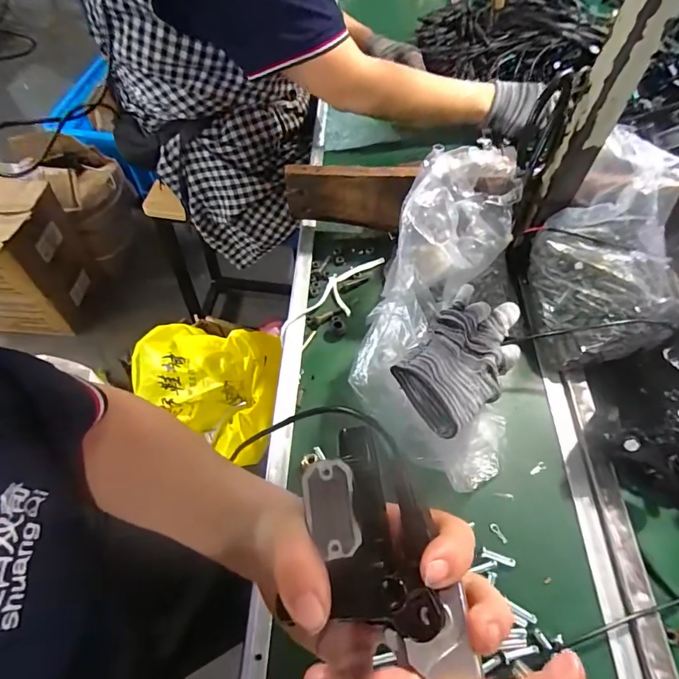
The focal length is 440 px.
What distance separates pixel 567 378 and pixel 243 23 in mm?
569

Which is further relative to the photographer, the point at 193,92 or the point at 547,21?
the point at 547,21

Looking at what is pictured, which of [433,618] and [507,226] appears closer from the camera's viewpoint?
[433,618]

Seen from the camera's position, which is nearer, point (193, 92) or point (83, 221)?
point (193, 92)

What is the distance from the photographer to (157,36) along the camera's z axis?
0.596 meters

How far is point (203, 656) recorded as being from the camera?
16.13 inches

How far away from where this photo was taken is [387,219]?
0.552 meters

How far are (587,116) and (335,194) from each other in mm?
254

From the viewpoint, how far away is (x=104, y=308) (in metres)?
1.411

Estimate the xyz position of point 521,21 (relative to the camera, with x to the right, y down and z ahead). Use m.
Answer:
(0.327, -0.571, 0.794)

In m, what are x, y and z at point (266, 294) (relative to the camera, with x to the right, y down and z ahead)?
(-0.233, -0.144, 1.420)

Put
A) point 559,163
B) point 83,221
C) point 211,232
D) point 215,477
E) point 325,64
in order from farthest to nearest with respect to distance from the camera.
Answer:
point 83,221 → point 211,232 → point 325,64 → point 559,163 → point 215,477

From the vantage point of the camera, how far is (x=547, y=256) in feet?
1.496

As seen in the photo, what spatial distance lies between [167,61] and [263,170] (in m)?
0.197

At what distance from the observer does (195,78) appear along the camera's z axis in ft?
2.140

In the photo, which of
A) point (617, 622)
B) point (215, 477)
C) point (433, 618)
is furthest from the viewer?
point (617, 622)

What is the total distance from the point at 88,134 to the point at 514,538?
63.36 inches

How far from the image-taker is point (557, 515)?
37.9 cm

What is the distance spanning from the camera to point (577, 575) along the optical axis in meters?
0.352

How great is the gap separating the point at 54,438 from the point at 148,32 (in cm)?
58.7

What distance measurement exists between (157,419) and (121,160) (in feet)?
4.725

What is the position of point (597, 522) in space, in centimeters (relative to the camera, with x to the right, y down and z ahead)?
(21.6, 15.4, 37.1)

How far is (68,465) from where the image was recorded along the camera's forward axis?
0.267 metres
